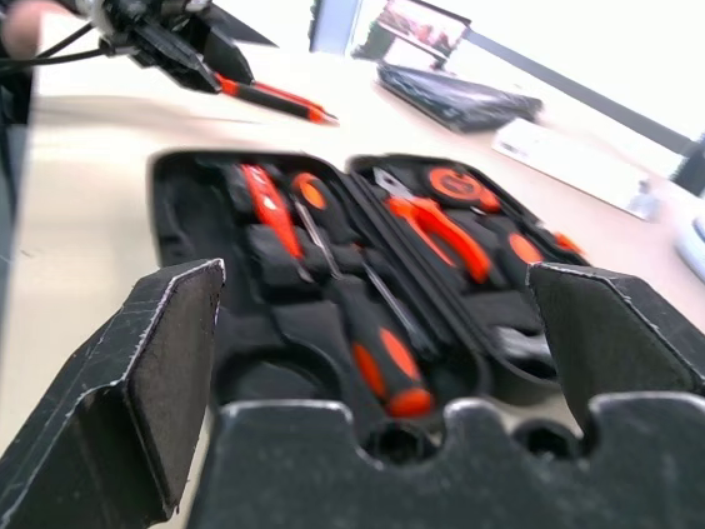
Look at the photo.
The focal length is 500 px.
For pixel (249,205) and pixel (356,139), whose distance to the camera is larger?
pixel (356,139)
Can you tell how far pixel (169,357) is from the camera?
7.0cm
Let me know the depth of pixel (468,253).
34.1cm
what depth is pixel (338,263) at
30.4cm
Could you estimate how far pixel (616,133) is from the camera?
84.0cm
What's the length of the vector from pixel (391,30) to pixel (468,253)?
89.1cm
